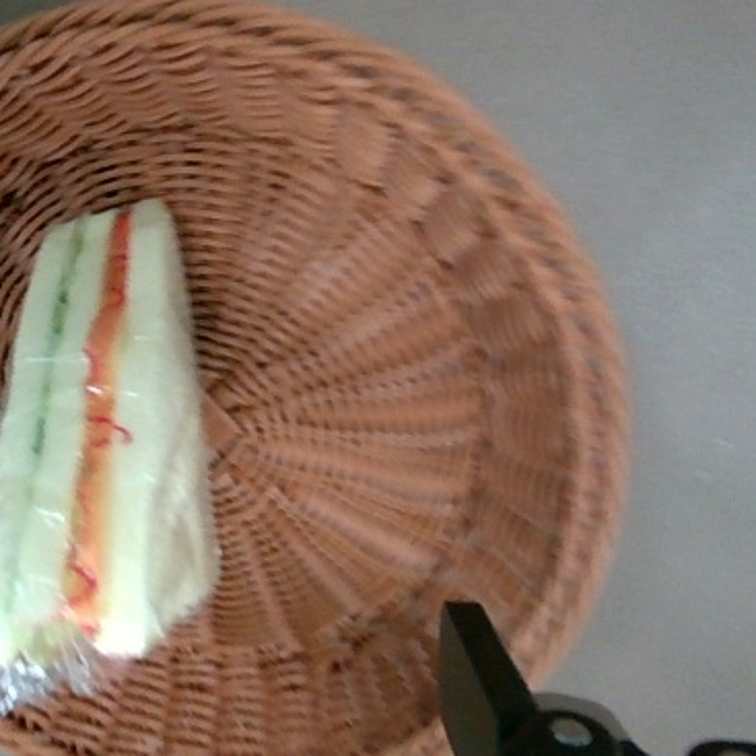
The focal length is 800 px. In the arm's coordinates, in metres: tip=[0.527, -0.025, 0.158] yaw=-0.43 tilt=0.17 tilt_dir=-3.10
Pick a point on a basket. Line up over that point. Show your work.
Basket: at (431, 264)
Going straight down, the gripper lands at: (294, 405)
Offset right in the picture: about 0.048 m
Offset up in the picture: about 0.053 m
Picture right, in the arm's axes = (cos(yaw), sin(yaw)) = (cos(-0.43), sin(-0.43)) = (0.909, -0.417)
Picture up, in the arm's axes = (-sin(yaw), cos(yaw)) = (0.417, 0.909)
Move = offset right * picture right + offset up * picture up = 0.048 * (0.909, -0.417) + 0.053 * (0.417, 0.909) = (0.066, 0.028) m
Goal = tip + move = (0.527, -0.025) + (0.066, 0.028) = (0.593, 0.003) m
Distance to move = sqrt(0.066^2 + 0.028^2) = 0.072 m
Lined up before the move (within 0.02 m)? 0.072 >= 0.02, so no
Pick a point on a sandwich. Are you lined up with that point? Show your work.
Sandwich: at (93, 452)
Going straight down, the gripper lands at: (294, 405)
Offset right in the picture: about -0.049 m
Offset up in the picture: about 0.009 m (measured parallel to the ground, though from here the point appears below the landing spot)
Picture right, in the arm's axes = (cos(yaw), sin(yaw)) = (cos(-0.43), sin(-0.43)) = (0.909, -0.417)
Picture up, in the arm's axes = (-sin(yaw), cos(yaw)) = (0.417, 0.909)
Move = offset right * picture right + offset up * picture up = -0.049 * (0.909, -0.417) + 0.009 * (0.417, 0.909) = (-0.041, 0.029) m
Goal = tip + move = (0.527, -0.025) + (-0.041, 0.029) = (0.486, 0.004) m
Distance to move = sqrt((-0.041)^2 + 0.029^2) = 0.050 m
Lined up (within 0.02 m)? 0.050 >= 0.02, so no
